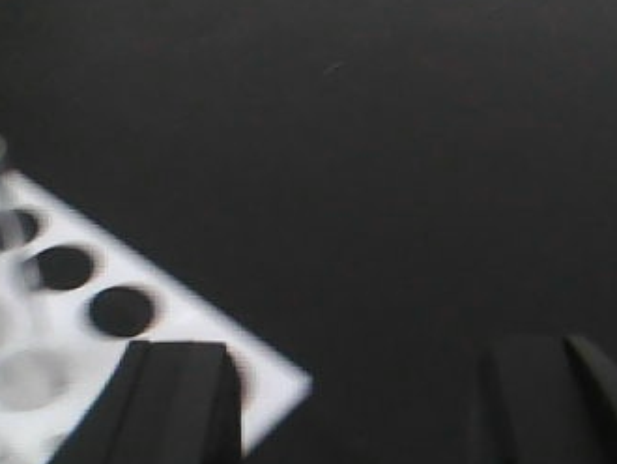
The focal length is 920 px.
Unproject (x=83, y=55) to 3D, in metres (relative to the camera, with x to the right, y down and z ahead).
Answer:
(-0.140, -0.110, 0.576)

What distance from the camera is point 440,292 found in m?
0.431

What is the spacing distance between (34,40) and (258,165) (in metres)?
0.192

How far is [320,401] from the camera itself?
0.381 meters

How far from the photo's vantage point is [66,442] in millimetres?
97

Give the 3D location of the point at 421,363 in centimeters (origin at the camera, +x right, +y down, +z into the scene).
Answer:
(4.8, 5.6, 39.9)

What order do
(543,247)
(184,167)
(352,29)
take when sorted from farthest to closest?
1. (352,29)
2. (184,167)
3. (543,247)

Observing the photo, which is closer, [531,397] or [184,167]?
[531,397]

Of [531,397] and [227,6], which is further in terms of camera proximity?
[227,6]

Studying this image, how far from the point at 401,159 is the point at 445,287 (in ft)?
0.323

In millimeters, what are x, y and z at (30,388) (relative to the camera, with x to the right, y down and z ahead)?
(-78, 43, 269)

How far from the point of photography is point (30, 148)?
50.1 cm

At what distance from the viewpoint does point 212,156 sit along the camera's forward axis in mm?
502

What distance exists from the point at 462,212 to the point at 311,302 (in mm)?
103

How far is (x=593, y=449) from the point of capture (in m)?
0.093

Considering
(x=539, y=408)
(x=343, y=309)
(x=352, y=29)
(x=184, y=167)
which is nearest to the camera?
(x=539, y=408)

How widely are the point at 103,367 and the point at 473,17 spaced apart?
44.3cm

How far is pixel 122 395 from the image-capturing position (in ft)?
0.340

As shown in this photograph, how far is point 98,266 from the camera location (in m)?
0.310

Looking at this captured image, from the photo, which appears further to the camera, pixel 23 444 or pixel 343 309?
pixel 343 309

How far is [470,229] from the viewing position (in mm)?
465

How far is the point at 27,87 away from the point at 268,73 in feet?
0.465

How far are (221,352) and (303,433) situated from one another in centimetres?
26.4
